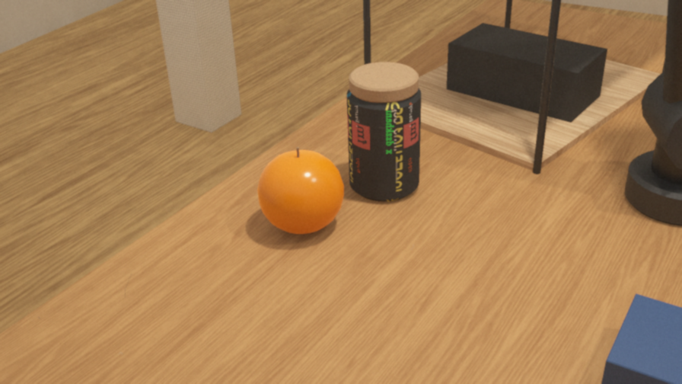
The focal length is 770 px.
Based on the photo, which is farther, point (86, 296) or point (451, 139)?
point (451, 139)

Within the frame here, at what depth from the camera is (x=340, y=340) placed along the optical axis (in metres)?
0.62

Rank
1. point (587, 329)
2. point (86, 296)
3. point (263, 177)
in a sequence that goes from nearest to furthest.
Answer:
point (587, 329)
point (86, 296)
point (263, 177)

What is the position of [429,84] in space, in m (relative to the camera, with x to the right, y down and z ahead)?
(0.117, -0.142, 1.017)

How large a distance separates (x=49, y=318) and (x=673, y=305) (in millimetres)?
505

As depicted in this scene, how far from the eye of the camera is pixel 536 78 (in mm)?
912

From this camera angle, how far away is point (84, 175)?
2668mm

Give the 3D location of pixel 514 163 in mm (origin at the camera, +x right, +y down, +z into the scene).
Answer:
(191, -31, 851)

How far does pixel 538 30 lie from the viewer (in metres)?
1.19

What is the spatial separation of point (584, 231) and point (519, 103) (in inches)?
9.83

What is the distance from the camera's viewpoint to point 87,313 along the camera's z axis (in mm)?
662

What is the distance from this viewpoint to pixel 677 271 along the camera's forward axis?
2.240 ft

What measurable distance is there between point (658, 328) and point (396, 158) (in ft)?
0.97

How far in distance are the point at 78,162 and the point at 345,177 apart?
6.982ft

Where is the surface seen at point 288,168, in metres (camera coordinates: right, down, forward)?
(-0.049, -0.021, 0.713)

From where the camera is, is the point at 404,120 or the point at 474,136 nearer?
the point at 404,120

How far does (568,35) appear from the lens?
3.846 ft

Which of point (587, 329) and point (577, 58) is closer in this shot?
point (587, 329)

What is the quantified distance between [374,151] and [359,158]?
20 mm

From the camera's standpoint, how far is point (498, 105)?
0.96 meters

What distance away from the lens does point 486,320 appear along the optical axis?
2.090 feet

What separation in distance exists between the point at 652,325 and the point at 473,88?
0.47m

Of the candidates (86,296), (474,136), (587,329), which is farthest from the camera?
(474,136)
